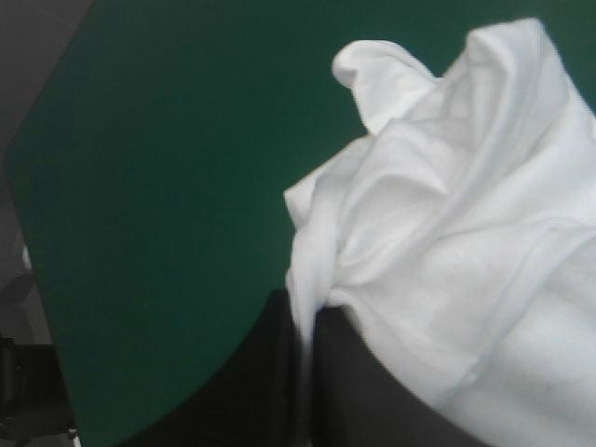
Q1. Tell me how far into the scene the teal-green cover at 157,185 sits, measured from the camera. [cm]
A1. 40.2 centimeters

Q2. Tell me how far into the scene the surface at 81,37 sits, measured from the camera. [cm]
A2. 54.6 centimeters

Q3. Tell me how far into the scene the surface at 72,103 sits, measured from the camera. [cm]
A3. 52.5 centimeters

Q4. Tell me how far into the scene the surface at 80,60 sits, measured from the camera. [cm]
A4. 53.6 centimeters

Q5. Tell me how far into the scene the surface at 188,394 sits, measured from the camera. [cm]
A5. 33.1 centimeters

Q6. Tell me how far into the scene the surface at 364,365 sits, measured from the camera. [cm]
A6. 8.3 centimeters

